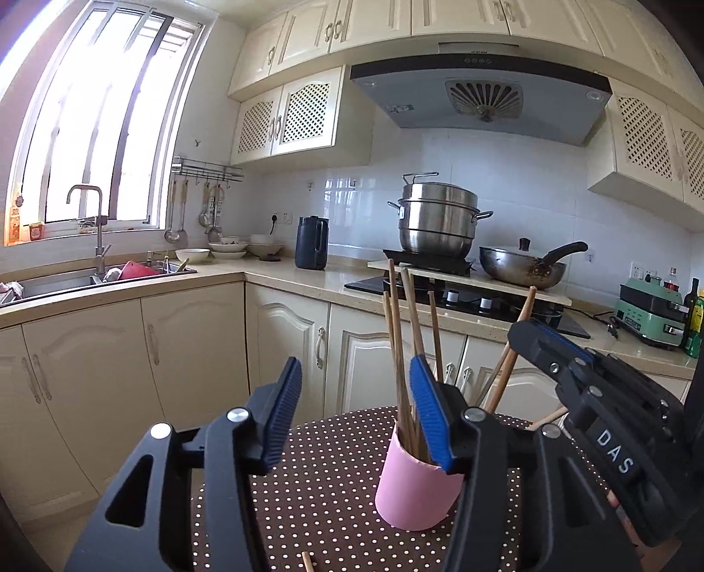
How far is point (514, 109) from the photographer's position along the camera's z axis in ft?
2.376

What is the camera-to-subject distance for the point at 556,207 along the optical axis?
34.31 inches

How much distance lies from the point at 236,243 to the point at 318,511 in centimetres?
135.4

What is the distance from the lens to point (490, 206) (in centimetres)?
102.8

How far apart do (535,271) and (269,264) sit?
1089mm

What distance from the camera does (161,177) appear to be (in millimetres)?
1042

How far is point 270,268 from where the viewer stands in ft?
3.623

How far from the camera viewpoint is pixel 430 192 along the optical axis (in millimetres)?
801

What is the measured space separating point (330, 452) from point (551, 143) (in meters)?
1.354

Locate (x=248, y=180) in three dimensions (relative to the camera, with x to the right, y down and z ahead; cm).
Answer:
(-65.1, -70.7, 148.1)

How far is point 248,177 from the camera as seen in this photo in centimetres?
147.2

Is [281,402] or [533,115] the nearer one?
[281,402]

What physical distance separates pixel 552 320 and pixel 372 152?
1.123 m

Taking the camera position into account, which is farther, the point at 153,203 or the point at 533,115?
the point at 153,203

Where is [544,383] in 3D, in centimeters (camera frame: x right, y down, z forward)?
(47.4, 22.0, 52.7)

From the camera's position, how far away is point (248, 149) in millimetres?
1249

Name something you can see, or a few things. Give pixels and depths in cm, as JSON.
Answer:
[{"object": "brown dotted tablecloth", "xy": [335, 462], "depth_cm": 28.1}, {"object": "steel pot", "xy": [440, 220], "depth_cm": 80.3}, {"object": "dark kettle", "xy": [311, 242], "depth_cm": 112.1}, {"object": "pan", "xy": [522, 266], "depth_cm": 66.0}, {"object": "pink cup", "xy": [414, 489], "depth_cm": 17.3}]

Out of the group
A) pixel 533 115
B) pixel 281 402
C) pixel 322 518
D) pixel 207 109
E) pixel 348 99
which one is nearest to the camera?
pixel 281 402
